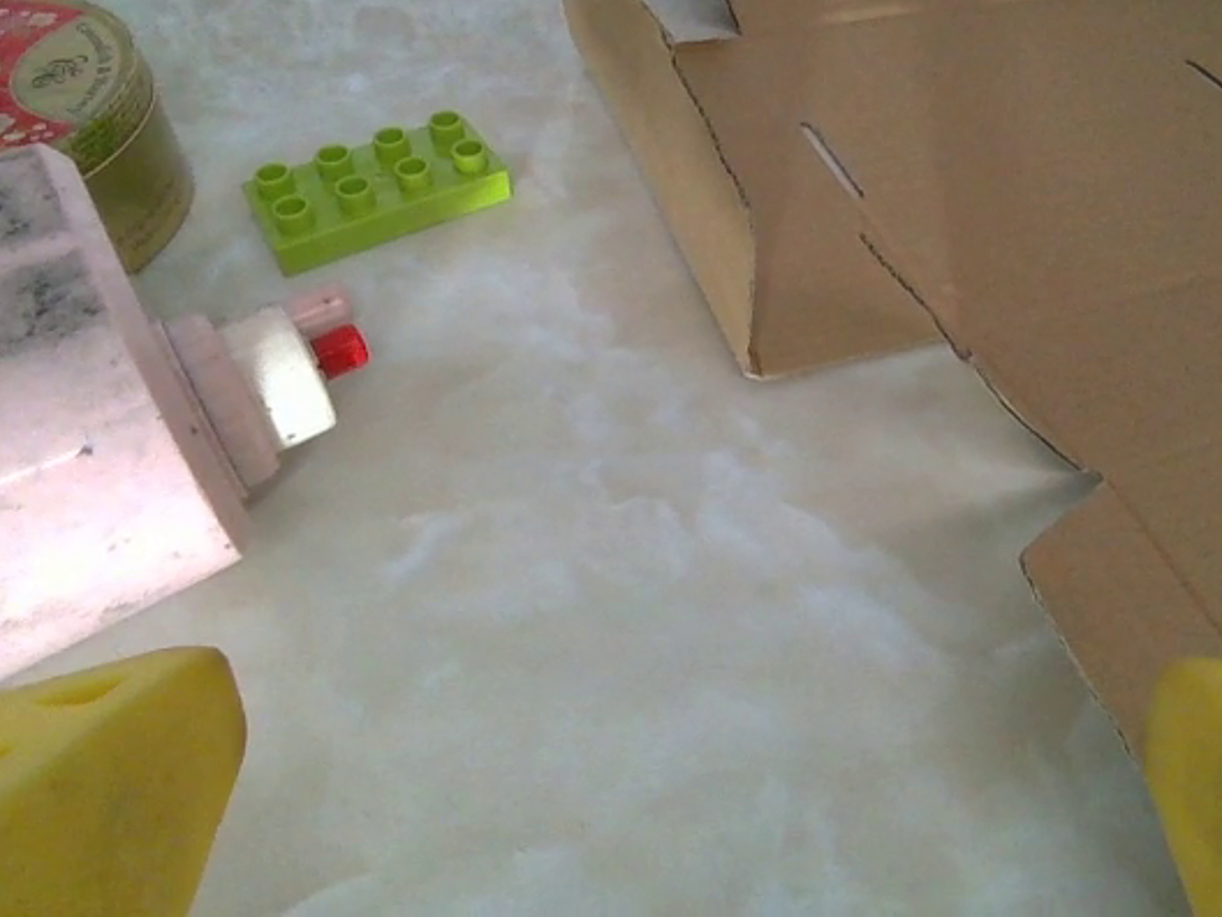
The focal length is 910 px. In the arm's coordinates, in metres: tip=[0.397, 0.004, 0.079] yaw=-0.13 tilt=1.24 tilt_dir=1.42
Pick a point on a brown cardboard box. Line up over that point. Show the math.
Brown cardboard box: pixel (1149, 197)
Going straight down, the gripper lands at: (665, 886)
Gap right in the image ≈ 0.138 m
Gap up in the image ≈ 0.180 m
Image right, in the arm's axes = (cos(yaw), sin(yaw)) = (cos(-0.13), sin(-0.13)) = (0.992, -0.130)
Image up, in the arm's axes = (-sin(yaw), cos(yaw)) = (0.130, 0.992)
Move = gap right × image right + gap up × image up = 0.138 × (0.992, -0.130) + 0.180 × (0.130, 0.992) = (0.160, 0.161) m
Goal = tip + move = (0.397, 0.004) + (0.160, 0.161) = (0.557, 0.165) m
Distance to move = √(0.160² + 0.161²) = 0.227 m
Lined up to begin with (within 0.02 m)? 0.227 ≥ 0.02, so no
